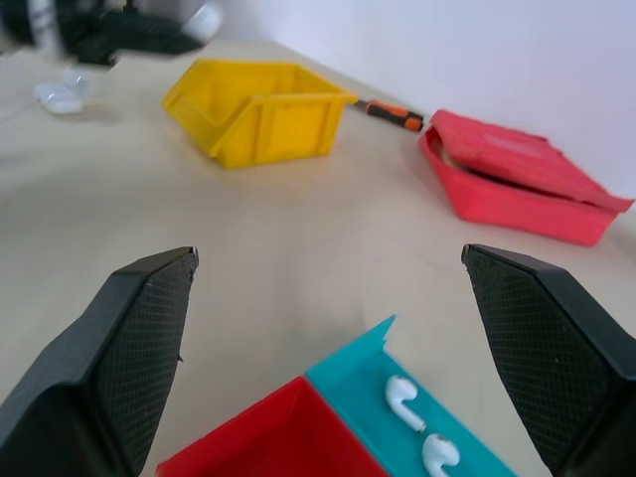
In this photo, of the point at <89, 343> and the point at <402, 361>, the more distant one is the point at <402, 361>.
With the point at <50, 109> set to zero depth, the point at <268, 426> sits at -10 inches.
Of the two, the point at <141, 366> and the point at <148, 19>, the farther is the point at <148, 19>.
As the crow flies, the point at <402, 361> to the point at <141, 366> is 9 inches.
